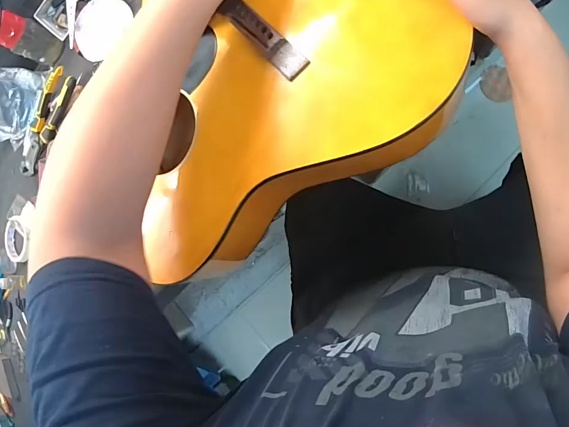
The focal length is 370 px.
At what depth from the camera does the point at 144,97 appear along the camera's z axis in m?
0.26

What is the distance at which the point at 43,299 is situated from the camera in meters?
0.22

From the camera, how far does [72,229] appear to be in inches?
9.66

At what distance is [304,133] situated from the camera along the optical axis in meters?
0.32

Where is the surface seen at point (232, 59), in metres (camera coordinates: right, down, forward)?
(-0.053, -0.150, 0.344)

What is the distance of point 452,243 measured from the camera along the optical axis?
21.18 inches

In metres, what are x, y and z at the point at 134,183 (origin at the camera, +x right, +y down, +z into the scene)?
(-0.120, -0.022, 0.281)

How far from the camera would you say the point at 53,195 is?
239 mm

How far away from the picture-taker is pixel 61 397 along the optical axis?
188 mm

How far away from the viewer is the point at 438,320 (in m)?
0.32

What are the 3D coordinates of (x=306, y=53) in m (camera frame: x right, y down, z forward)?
(0.019, -0.145, 0.318)

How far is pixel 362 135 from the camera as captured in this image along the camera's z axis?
30.3cm
